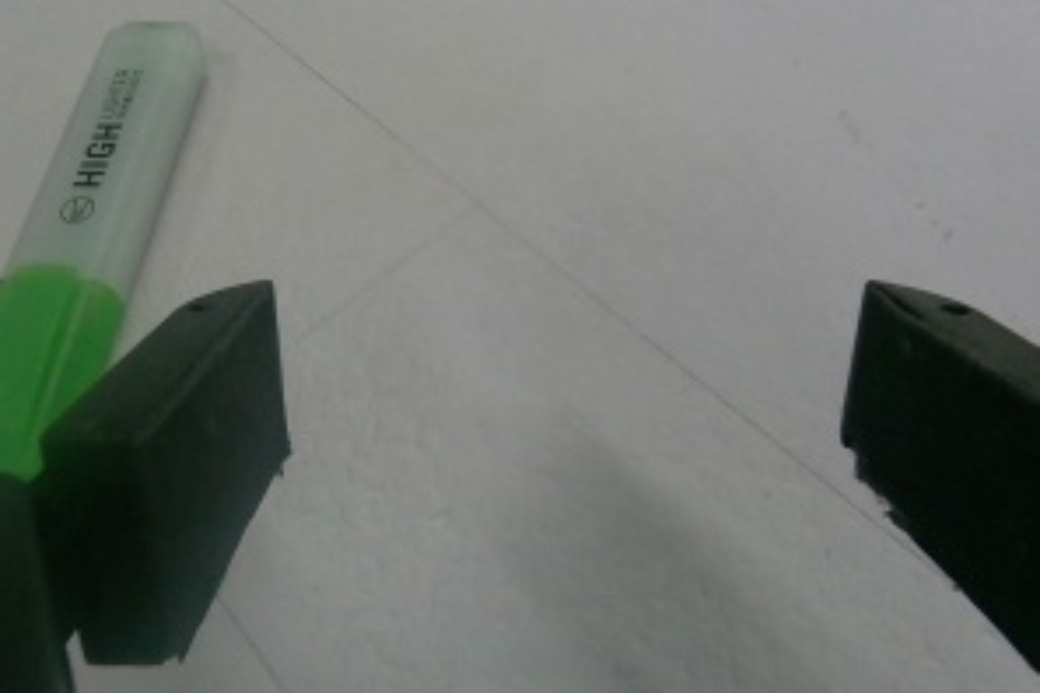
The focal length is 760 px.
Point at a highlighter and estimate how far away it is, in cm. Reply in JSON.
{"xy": [85, 246], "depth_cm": 15.6}
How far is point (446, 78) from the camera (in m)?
0.203
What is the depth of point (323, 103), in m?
0.198
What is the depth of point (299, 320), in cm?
16.2
